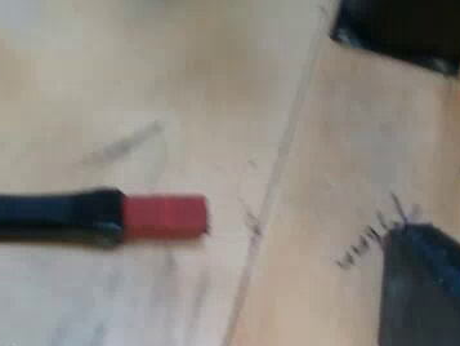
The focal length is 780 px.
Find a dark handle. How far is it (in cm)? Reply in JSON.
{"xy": [88, 216], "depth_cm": 41.5}
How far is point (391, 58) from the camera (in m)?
0.55
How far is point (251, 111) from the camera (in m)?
0.51
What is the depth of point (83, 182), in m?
0.46
